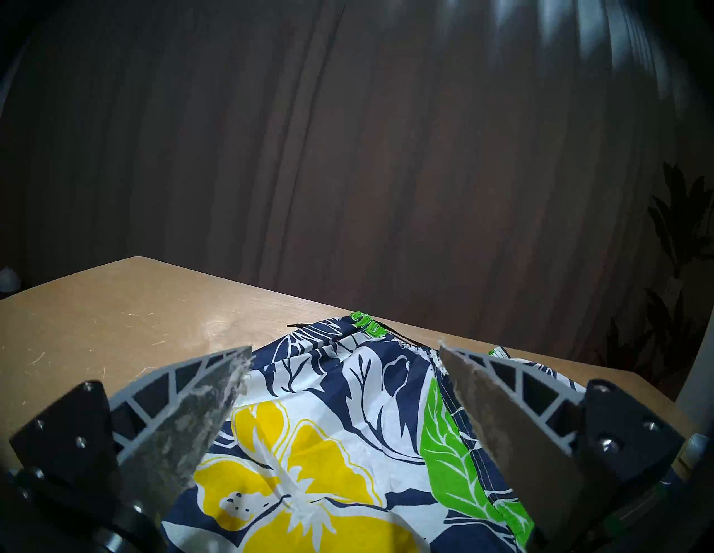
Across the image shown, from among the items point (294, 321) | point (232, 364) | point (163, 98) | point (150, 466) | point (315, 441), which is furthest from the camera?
point (163, 98)

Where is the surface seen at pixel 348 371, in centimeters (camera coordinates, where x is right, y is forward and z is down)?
(-0.5, 26.3, 9.5)

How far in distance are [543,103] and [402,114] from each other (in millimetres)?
606

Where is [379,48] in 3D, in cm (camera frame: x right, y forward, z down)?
(10.2, 96.3, -89.9)

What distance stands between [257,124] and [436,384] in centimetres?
112.1

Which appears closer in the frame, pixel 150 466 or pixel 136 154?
pixel 150 466

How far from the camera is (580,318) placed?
1123 mm

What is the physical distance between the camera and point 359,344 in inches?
13.69

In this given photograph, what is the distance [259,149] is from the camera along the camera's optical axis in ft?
3.390

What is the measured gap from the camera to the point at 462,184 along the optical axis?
1.061 metres

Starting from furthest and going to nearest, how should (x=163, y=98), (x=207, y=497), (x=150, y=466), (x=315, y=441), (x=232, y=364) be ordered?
(x=163, y=98), (x=315, y=441), (x=207, y=497), (x=232, y=364), (x=150, y=466)

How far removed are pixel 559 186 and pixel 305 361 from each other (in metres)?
1.264

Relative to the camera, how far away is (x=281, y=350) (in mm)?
278

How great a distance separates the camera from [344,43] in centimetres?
95.4

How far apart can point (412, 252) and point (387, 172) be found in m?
0.342

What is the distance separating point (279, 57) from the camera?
95.3 cm

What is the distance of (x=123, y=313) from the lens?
28.9 centimetres

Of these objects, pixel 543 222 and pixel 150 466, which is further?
pixel 543 222

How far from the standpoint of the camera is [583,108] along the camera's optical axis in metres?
0.946

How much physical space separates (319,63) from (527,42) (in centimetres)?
89.8

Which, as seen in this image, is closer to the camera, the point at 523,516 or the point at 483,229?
the point at 523,516

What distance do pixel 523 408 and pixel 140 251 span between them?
58.19 inches

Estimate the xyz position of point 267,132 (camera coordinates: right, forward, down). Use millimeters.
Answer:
(-336, 1018, -562)
